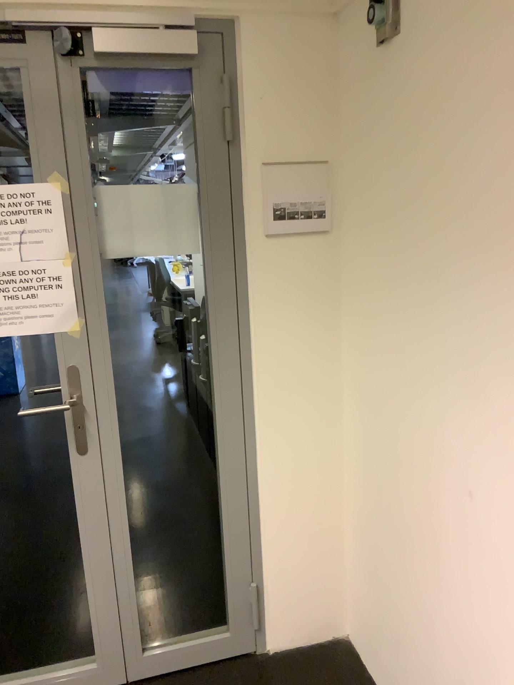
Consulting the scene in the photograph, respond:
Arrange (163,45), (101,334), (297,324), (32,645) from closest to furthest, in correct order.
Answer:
1. (163,45)
2. (101,334)
3. (297,324)
4. (32,645)

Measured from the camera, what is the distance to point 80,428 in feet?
5.85

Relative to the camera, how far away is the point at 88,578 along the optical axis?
1.83 meters

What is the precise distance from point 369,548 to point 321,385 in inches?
21.8

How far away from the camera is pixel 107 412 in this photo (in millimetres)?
1762

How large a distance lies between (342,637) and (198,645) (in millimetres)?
529

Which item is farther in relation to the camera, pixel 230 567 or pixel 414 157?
pixel 230 567

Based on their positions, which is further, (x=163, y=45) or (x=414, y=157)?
(x=163, y=45)

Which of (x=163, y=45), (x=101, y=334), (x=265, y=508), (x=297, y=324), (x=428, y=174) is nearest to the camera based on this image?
(x=428, y=174)

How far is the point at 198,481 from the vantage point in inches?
134

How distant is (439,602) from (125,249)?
50.6 inches

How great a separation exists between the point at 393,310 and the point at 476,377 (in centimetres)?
37

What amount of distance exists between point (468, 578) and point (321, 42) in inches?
58.7

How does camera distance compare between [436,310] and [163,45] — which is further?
[163,45]

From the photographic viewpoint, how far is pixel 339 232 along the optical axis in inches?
71.2

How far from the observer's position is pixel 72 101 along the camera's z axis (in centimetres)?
157

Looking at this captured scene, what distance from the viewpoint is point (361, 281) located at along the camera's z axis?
172 centimetres

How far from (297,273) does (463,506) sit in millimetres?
843

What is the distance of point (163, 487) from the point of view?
3314mm

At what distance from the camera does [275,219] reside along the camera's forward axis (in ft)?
5.75

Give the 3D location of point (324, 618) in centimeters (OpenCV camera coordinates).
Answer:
(25, 104, 210)

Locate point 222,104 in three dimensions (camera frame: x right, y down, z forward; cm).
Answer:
(-10, -67, 166)

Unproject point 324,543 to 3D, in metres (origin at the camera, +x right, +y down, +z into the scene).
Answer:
(0.24, 0.74, 2.03)
